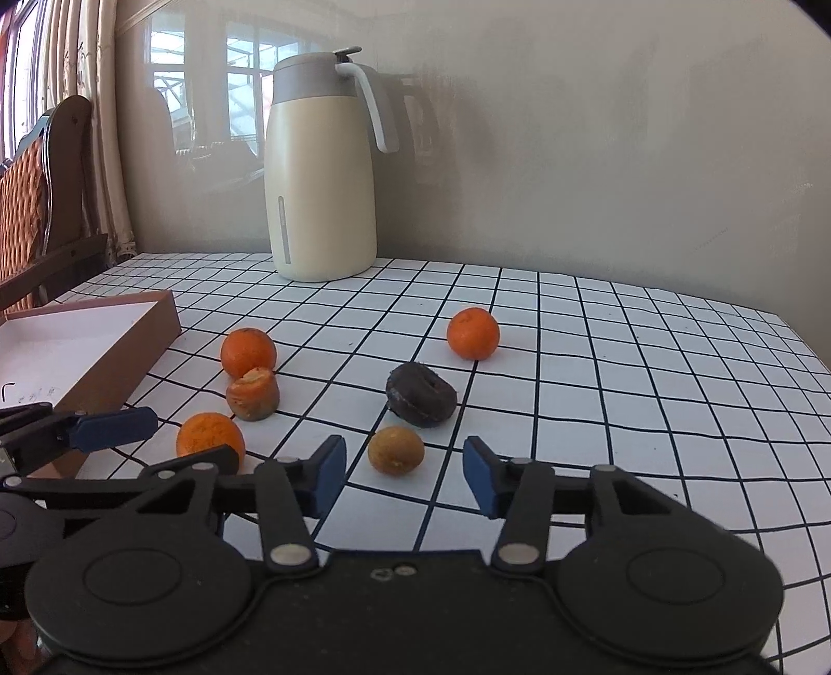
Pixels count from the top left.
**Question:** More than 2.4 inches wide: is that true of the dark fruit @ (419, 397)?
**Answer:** no

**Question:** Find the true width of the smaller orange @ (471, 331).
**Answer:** The smaller orange @ (471, 331) is approximately 1.5 inches in width.

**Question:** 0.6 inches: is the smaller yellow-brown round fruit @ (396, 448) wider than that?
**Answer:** yes

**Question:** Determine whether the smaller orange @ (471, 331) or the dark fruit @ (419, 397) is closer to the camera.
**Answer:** Comparing how far the smaller orange @ (471, 331) and the dark fruit @ (419, 397) are from the camera, the nearer is the dark fruit.

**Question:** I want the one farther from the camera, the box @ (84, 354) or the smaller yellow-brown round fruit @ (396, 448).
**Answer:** In terms of distance to the camera, between the box @ (84, 354) and the smaller yellow-brown round fruit @ (396, 448) the larger belongs to the box.

